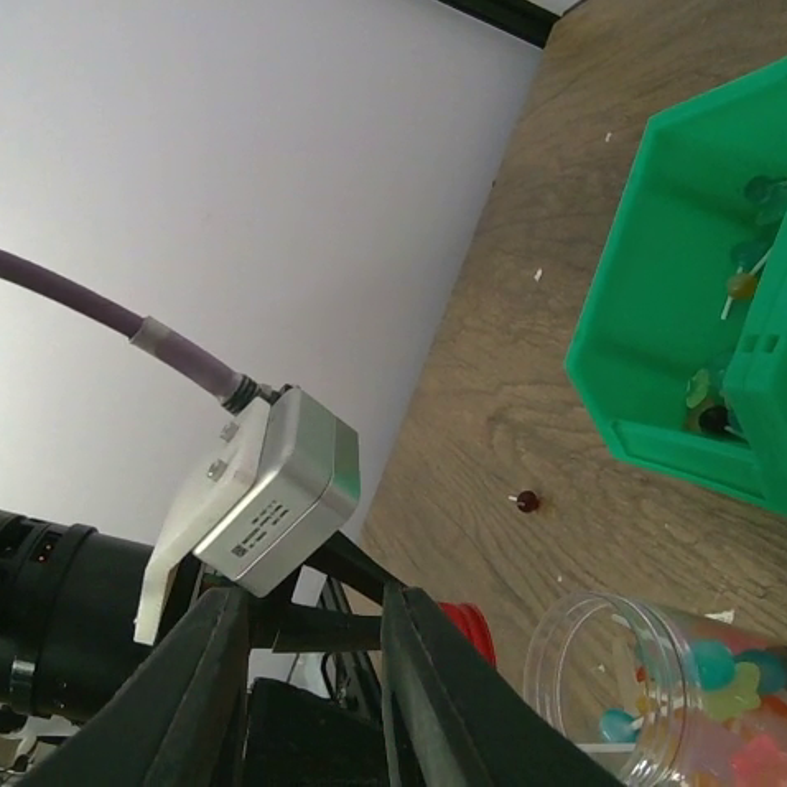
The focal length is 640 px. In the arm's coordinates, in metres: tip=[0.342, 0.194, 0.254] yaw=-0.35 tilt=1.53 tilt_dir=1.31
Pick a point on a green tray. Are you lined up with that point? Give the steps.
Green tray: at (652, 326)
Spot straight below the gripper: right of the picture
Offset right in the picture ≈ 0.009 m, ignoring height (the point only appears left of the landing spot because of the viewpoint)
Offset up in the picture ≈ 0.251 m
Picture right, in the arm's axes = (cos(yaw), sin(yaw)) = (cos(-0.35), sin(-0.35)) = (0.939, -0.343)
Picture up, in the arm's axes = (-sin(yaw), cos(yaw)) = (0.343, 0.939)
Move = offset right · picture right + offset up · picture up = 0.009 · (0.939, -0.343) + 0.251 · (0.343, 0.939) = (0.095, 0.233) m
New position = tip + move = (0.342, 0.194) + (0.095, 0.233) = (0.437, 0.427) m
Length of the move = √(0.095² + 0.233²) = 0.252 m
Lined up (within 0.02 m)? 0.252 ≥ 0.02, so no
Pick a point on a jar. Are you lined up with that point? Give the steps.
Jar: at (677, 697)
Spot straight below the gripper: right of the picture
Offset right in the picture ≈ -0.057 m
Offset up in the picture ≈ 0.063 m
Picture right, in the arm's axes = (cos(yaw), sin(yaw)) = (cos(-0.35), sin(-0.35)) = (0.939, -0.343)
Picture up, in the arm's axes = (-sin(yaw), cos(yaw)) = (0.343, 0.939)
Move = offset right · picture right + offset up · picture up = -0.057 · (0.939, -0.343) + 0.063 · (0.343, 0.939) = (-0.032, 0.079) m
New position = tip + move = (0.342, 0.194) + (-0.032, 0.079) = (0.310, 0.273) m
Length of the move = √((-0.032)² + 0.079²) = 0.085 m
Lined up (within 0.02 m)? 0.085 ≥ 0.02, so no
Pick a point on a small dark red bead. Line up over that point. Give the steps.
Small dark red bead: at (527, 499)
Spot straight below the gripper: right of the picture
Offset right in the picture ≈ -0.149 m
Offset up in the picture ≈ 0.300 m
Picture right, in the arm's axes = (cos(yaw), sin(yaw)) = (cos(-0.35), sin(-0.35)) = (0.939, -0.343)
Picture up, in the arm's axes = (-sin(yaw), cos(yaw)) = (0.343, 0.939)
Move = offset right · picture right + offset up · picture up = -0.149 · (0.939, -0.343) + 0.300 · (0.343, 0.939) = (-0.037, 0.333) m
New position = tip + move = (0.342, 0.194) + (-0.037, 0.333) = (0.305, 0.527) m
Length of the move = √((-0.037)² + 0.333²) = 0.335 m
Lined up before moving (within 0.02 m)? 0.335 ≥ 0.02, so no
